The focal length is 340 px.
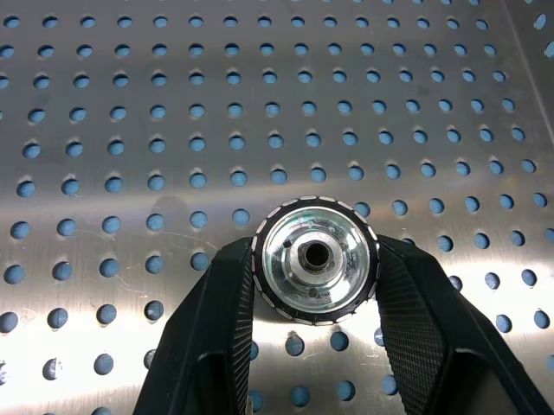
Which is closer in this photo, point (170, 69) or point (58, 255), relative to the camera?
point (58, 255)

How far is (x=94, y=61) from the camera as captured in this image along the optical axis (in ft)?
0.523

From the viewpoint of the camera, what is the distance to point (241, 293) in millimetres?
72

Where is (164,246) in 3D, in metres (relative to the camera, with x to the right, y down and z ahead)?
(-0.042, 0.016, 0.133)

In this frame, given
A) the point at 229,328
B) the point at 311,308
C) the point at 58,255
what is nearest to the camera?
the point at 229,328

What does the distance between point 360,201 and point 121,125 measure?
0.110m

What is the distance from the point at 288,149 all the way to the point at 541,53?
0.487 feet

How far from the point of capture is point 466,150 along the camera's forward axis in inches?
6.36

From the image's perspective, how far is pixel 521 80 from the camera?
0.582 feet

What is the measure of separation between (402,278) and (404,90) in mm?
126

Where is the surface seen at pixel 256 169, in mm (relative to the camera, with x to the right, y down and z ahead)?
(-6, -16, 149)

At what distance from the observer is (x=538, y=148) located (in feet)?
0.540

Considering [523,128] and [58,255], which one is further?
[523,128]

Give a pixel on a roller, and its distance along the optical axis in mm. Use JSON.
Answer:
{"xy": [316, 258], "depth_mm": 94}

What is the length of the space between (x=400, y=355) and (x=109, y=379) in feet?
0.319

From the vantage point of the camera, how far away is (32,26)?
0.165 meters

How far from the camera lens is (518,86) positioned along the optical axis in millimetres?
176

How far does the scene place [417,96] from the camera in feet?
0.558
